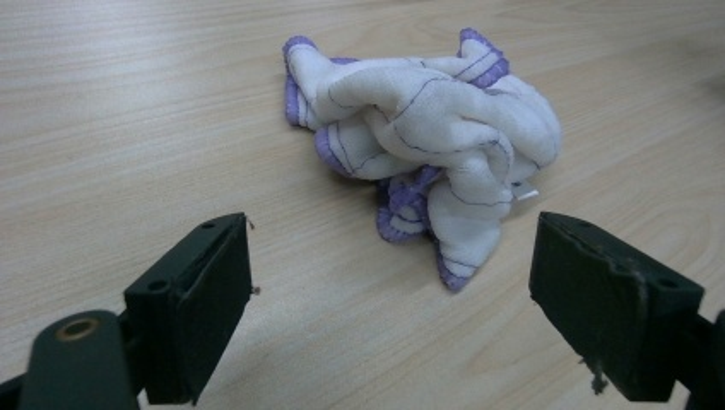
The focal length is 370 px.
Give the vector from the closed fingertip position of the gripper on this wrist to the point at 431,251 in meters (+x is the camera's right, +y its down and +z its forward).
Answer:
(0.019, 0.012, 0.041)

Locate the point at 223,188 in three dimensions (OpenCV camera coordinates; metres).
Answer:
(-0.057, -0.007, 0.152)

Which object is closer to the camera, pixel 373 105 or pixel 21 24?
pixel 373 105

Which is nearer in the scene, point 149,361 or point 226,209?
point 149,361

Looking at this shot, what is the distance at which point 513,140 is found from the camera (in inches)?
5.75

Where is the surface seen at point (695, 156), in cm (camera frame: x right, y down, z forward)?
(21.2, -3.1, 23.5)

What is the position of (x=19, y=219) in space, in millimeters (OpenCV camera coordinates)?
(-120, 5, 128)

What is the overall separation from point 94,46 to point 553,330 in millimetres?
249

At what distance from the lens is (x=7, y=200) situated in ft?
0.43

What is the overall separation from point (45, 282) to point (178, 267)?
0.09 metres

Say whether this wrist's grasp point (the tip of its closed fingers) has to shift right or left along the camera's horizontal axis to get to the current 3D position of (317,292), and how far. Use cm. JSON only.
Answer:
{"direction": "left", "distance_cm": 2.6}

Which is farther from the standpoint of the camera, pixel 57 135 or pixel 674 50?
pixel 674 50

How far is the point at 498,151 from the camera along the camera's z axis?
0.439ft

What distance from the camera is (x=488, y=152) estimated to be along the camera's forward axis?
0.437 ft

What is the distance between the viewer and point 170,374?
6.5cm

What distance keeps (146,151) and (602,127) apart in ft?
0.84

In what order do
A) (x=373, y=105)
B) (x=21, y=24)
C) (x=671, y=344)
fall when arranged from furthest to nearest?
(x=21, y=24)
(x=373, y=105)
(x=671, y=344)

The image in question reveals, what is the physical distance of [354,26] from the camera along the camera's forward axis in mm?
245

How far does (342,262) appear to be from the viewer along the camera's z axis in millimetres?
144

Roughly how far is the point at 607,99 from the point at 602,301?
0.24 m

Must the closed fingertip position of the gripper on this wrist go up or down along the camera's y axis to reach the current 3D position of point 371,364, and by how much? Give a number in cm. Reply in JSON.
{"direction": "down", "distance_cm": 4.6}

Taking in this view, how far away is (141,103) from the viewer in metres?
0.17

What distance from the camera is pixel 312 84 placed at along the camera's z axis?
0.580ft

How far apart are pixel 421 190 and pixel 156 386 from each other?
0.345 feet

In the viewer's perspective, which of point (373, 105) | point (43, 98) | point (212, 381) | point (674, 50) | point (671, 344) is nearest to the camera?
point (671, 344)

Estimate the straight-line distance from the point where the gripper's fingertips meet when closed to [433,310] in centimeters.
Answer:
4.5

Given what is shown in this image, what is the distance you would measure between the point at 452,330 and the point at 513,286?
3.6cm
